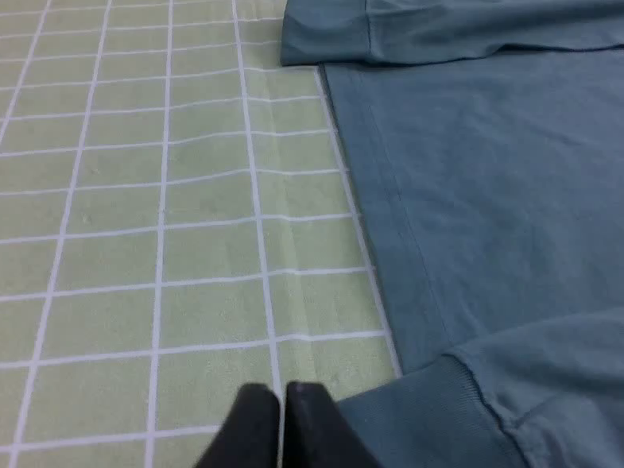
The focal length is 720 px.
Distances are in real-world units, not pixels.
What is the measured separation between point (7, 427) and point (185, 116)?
22.1cm

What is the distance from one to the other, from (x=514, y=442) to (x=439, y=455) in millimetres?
27

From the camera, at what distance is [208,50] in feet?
1.588

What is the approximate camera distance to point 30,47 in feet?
1.596

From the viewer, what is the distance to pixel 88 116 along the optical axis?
417 millimetres

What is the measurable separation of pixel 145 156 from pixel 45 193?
0.187ft

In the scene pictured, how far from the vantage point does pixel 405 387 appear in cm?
26.7

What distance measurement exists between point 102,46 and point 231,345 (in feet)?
0.954

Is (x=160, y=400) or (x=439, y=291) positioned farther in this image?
(x=439, y=291)

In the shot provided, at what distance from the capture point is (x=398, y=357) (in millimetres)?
281

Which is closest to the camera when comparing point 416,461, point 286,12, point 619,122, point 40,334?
point 416,461

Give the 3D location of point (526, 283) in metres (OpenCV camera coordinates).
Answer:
(0.092, 0.021, 0.315)

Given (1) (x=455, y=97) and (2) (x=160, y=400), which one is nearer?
(2) (x=160, y=400)

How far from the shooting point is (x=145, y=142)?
396 millimetres

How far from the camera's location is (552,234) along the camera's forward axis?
1.118ft

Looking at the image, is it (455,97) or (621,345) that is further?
(455,97)

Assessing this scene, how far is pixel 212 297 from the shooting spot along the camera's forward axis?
0.304 meters

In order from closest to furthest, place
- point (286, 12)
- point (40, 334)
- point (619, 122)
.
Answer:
point (40, 334)
point (619, 122)
point (286, 12)

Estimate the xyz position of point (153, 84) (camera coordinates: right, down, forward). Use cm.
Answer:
(-9.9, -9.4, 44.7)

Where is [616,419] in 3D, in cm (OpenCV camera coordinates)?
(10.7, 6.6, 26.1)

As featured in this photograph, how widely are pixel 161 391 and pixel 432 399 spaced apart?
0.328 ft

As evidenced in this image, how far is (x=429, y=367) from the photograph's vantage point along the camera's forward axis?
0.904 ft

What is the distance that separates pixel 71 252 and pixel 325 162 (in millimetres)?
140
